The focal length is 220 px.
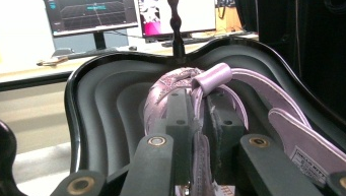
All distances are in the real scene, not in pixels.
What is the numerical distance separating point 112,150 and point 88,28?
152.7 cm

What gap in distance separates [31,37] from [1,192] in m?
3.180

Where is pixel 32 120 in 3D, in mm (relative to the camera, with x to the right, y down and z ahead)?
(-647, 102, 1006)

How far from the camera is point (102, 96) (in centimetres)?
25.1

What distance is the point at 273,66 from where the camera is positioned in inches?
11.59

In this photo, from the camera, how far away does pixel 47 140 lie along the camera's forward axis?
3.454 feet

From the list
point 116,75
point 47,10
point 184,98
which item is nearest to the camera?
point 184,98

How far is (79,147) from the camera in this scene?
0.657ft

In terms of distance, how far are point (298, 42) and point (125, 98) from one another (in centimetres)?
146.1

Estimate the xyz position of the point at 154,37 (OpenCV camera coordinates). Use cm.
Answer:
(-13.7, -46.0, 164.8)

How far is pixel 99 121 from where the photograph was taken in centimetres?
22.7

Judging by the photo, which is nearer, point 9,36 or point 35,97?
point 35,97

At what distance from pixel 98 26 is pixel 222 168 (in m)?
1.646

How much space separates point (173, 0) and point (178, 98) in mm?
206

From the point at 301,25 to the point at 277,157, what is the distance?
158.2cm

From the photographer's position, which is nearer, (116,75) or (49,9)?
(116,75)

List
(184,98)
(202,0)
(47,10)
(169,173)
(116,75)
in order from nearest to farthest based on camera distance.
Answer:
(169,173) → (184,98) → (116,75) → (47,10) → (202,0)

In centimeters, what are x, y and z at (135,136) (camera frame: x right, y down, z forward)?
(-3.6, 3.7, 21.3)

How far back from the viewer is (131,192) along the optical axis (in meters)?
0.053

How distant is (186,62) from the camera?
294 millimetres

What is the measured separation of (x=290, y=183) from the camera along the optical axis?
0.178 ft

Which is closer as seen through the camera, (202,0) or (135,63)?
(135,63)

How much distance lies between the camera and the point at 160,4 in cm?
158.4
